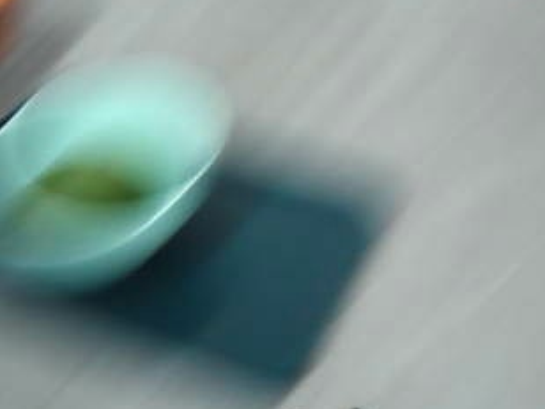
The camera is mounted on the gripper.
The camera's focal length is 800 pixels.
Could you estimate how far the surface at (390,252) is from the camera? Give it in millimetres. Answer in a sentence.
The surface at (390,252) has a depth from the camera of 469 mm.
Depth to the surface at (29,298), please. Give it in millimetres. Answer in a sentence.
In this image, the depth of the surface at (29,298) is roughly 449 mm.
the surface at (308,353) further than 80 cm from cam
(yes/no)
no
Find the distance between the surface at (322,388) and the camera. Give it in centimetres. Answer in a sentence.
The distance between the lens and the surface at (322,388) is 40.5 cm.
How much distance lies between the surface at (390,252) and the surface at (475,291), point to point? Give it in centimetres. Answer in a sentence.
The straight-line distance between the surface at (390,252) and the surface at (475,291) is 5.5 cm.
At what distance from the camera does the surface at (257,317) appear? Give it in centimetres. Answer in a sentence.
The surface at (257,317) is at a depth of 43.4 cm.
